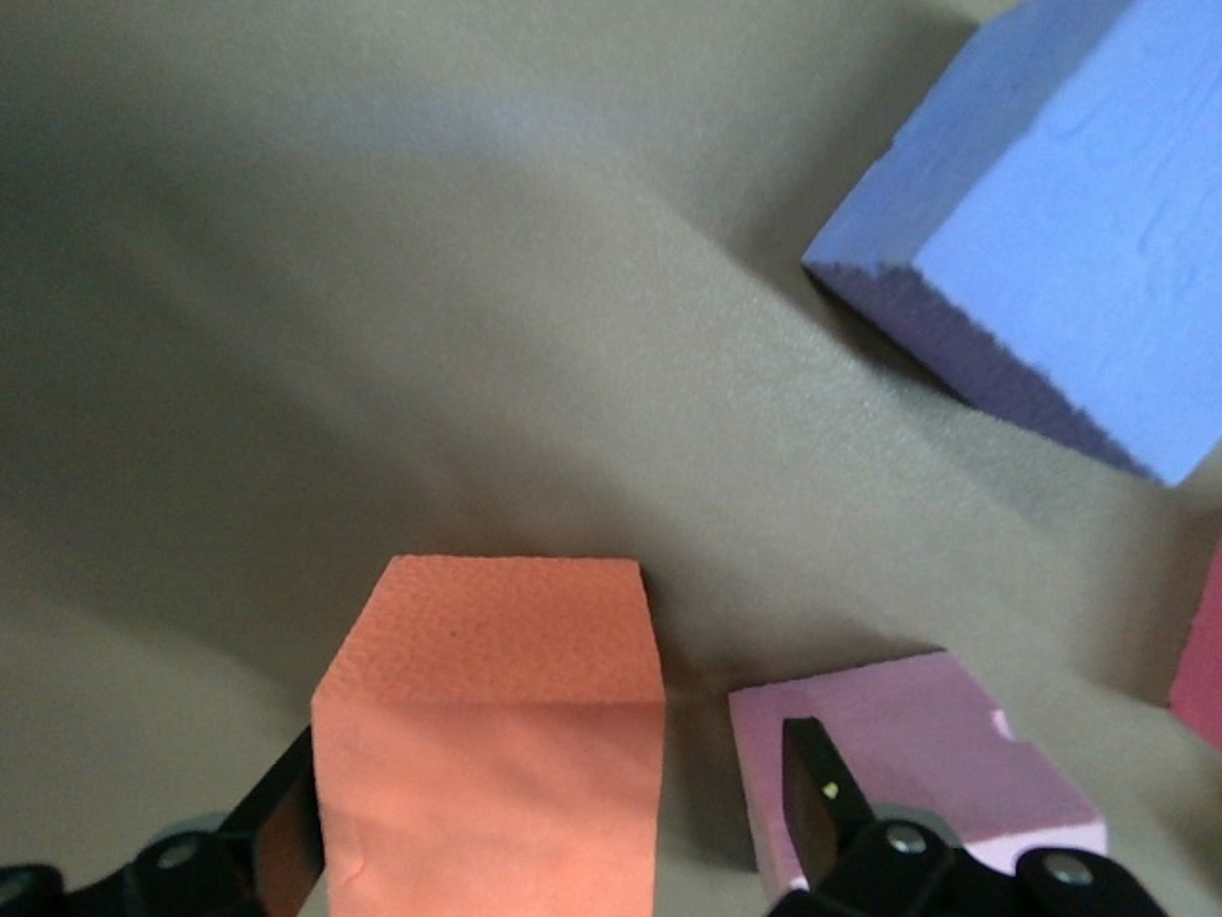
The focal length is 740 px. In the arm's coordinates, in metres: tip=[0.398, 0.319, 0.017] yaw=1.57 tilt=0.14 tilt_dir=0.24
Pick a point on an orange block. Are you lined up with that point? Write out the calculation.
Orange block: pixel (489, 736)
Spot straight below the gripper: (566, 730)
Gap right in the picture ~ -0.011 m
Gap up in the picture ~ 0.026 m
Picture right, in the arm's axes = (cos(yaw), sin(yaw)) = (cos(1.57), sin(1.57)) = (0.001, 1.000)
Picture up, in the arm's axes = (-sin(yaw), cos(yaw)) = (-1.000, 0.001)
Move = gap right * picture right + gap up * picture up = -0.011 * (0.001, 1.000) + 0.026 * (-1.000, 0.001) = (-0.026, -0.011) m
Goal = tip + move = (0.398, 0.319) + (-0.026, -0.011) = (0.372, 0.308) m
Distance to move = sqrt((-0.026)**2 + (-0.011)**2) = 0.028 m
Lined up (within 0.02 m)? 0.028 >= 0.02, so no
